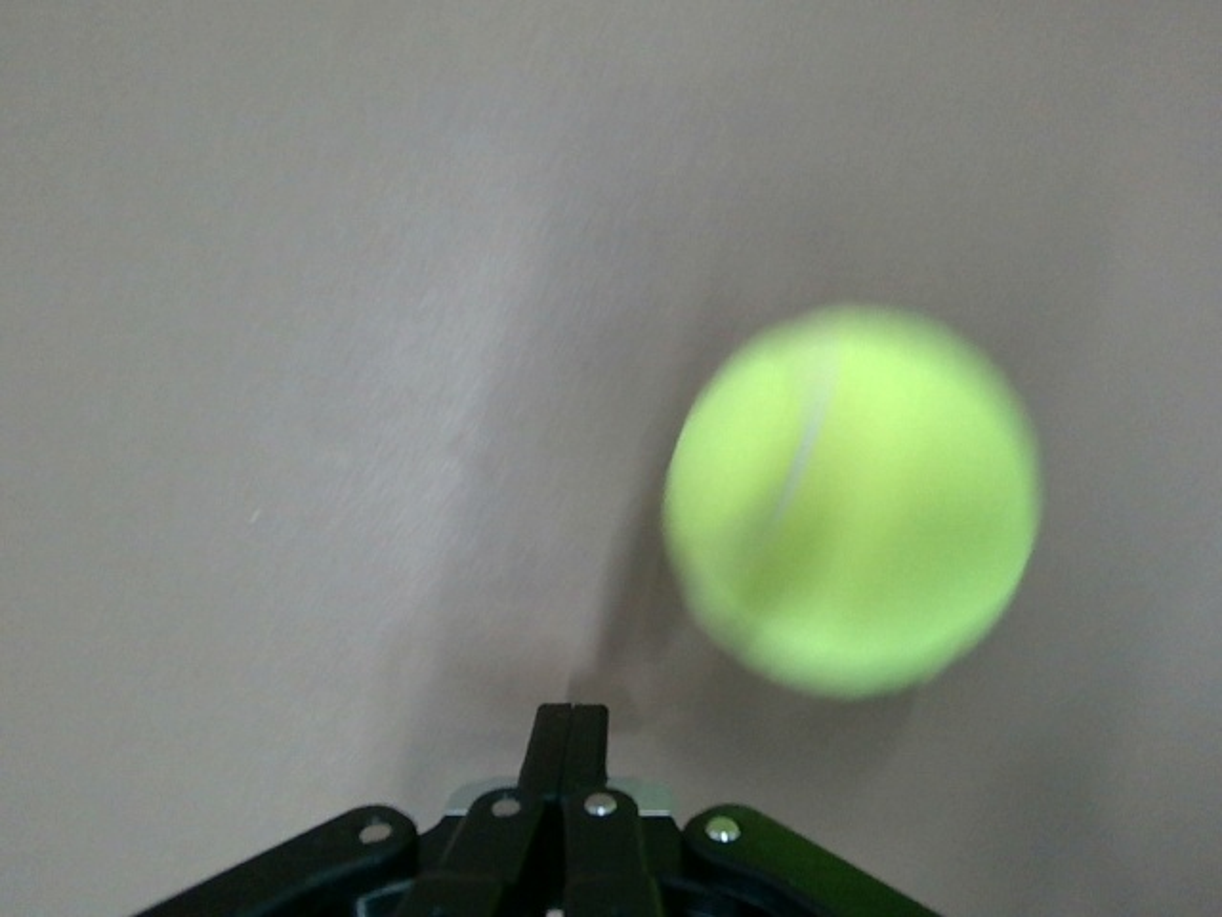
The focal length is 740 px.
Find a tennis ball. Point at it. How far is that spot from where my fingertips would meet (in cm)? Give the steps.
Where the fingertips would meet: pixel (570, 746), depth ≈ 16.4 cm
Tennis ball: pixel (850, 507), depth ≈ 15.3 cm
Ahead = object depth - fingertip depth = 15.3 - 16.4 = -1.1 cm
Right of the fingertips ≈ 5.9 cm
Down from the fingertips ≈ -5.4 cm
Total distance = sqrt(ahead^2 + right^2 + down^2) = sqrt((-1.1)^2 + 5.9^2 + (-5.4)^2) = 8.1 cm
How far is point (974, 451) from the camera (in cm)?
15.1
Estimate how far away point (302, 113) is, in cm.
15.6
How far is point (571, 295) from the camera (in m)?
0.16
